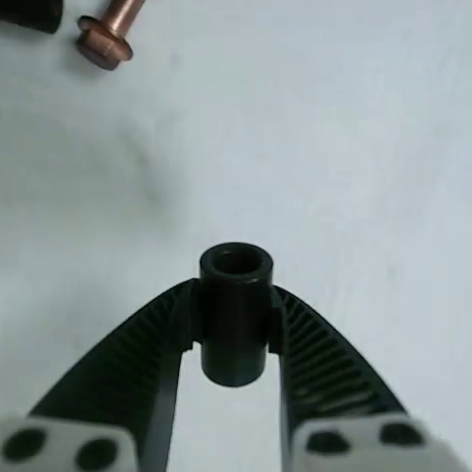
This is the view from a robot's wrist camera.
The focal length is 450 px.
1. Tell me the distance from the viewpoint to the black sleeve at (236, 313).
~12.1 cm
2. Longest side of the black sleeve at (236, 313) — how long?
~4.3 cm
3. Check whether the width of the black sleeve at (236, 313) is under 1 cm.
no
